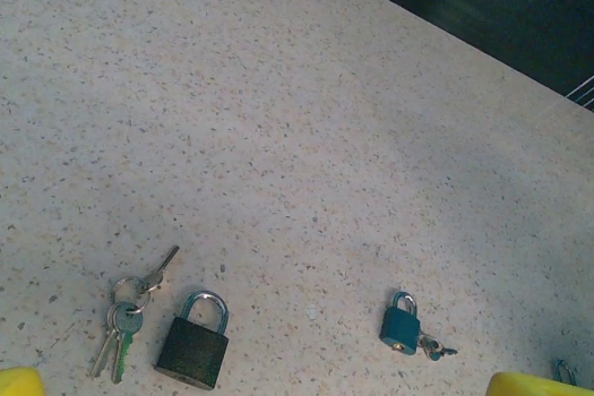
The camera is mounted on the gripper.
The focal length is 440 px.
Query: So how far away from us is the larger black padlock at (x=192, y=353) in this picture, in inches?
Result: around 8.8 in
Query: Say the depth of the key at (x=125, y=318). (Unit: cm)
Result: around 22.5 cm
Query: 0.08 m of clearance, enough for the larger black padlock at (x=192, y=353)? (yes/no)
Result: yes
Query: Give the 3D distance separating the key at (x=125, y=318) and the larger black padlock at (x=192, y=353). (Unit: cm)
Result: around 3.9 cm
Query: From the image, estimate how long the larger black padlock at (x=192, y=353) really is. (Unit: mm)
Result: around 51 mm
